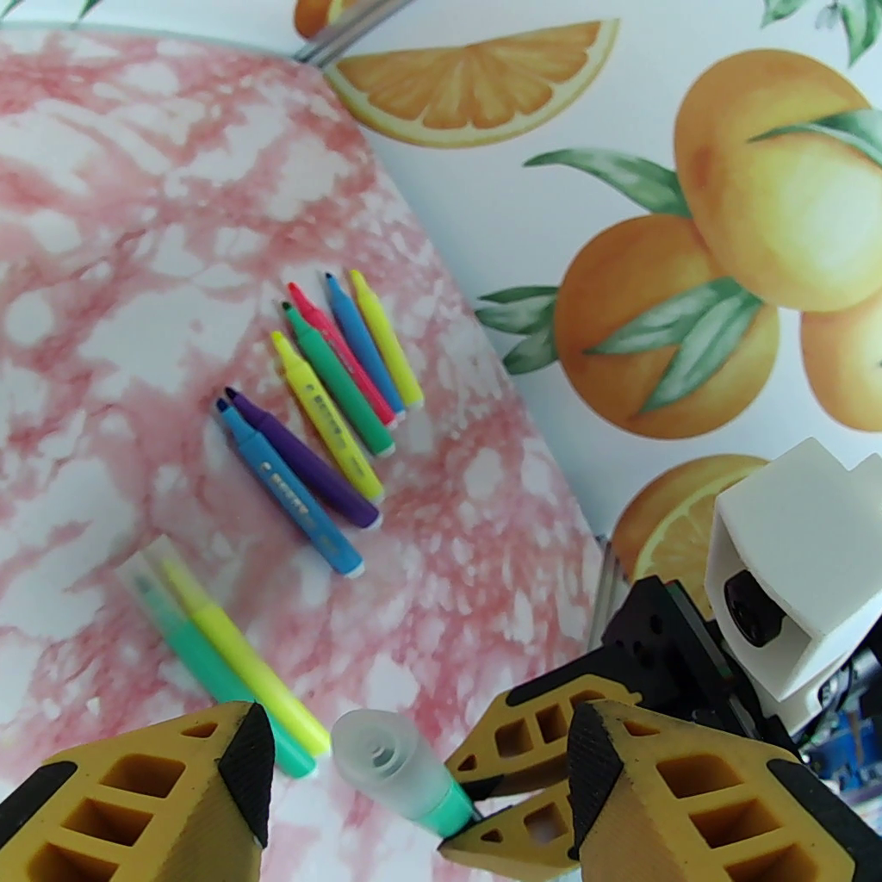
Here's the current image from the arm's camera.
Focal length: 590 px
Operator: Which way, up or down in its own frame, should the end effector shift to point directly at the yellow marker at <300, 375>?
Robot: Down
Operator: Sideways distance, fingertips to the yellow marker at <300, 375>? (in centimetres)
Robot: Left 5.3 cm
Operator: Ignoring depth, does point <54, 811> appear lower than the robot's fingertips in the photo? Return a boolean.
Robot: True
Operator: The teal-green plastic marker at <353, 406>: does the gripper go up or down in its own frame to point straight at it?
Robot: Down
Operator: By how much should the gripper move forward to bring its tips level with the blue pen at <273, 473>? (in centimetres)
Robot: 20.0 cm
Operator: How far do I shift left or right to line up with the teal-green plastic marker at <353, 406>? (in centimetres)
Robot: Left 2.3 cm
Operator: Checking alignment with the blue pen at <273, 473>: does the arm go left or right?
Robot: Left
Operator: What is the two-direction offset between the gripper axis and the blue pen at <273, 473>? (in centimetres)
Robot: Left 6.0 cm, down 6.6 cm
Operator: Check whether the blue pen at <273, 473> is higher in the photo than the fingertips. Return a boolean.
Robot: True
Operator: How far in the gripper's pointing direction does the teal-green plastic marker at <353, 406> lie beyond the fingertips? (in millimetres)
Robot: 285 mm
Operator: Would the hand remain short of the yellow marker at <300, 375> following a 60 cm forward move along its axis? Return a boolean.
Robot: False
